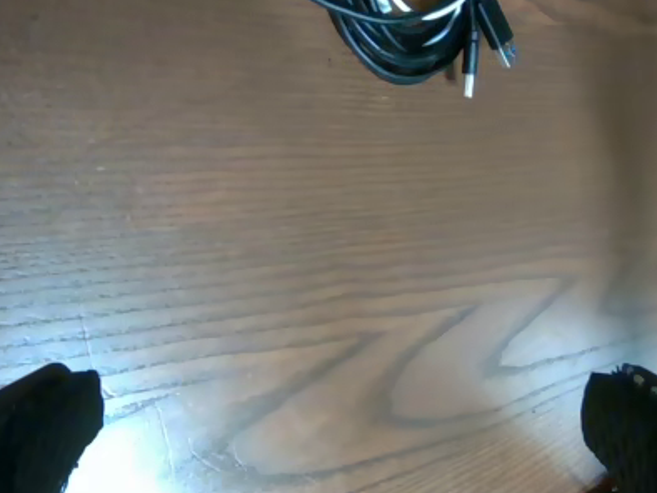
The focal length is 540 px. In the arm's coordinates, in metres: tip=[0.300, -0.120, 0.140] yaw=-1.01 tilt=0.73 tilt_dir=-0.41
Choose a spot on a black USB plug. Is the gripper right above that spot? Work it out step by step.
Black USB plug: at (496, 29)
Where the gripper would land: (116, 267)
Gap right in the image ≈ 0.193 m
Gap up in the image ≈ 0.118 m
Image right, in the arm's axes = (cos(yaw), sin(yaw)) = (cos(-1.01), sin(-1.01)) = (0.532, -0.847)
Image up, in the arm's axes = (-sin(yaw), cos(yaw)) = (0.847, 0.532)
Move = gap right · image right + gap up · image up = 0.193 · (0.532, -0.847) + 0.118 · (0.847, 0.532) = (0.203, -0.101) m
Goal = tip + move = (0.300, -0.120) + (0.203, -0.101) = (0.503, -0.221) m
Length of the move = √(0.203² + (-0.101)²) = 0.227 m
Lined up (within 0.02 m)? 0.227 ≥ 0.02, so no
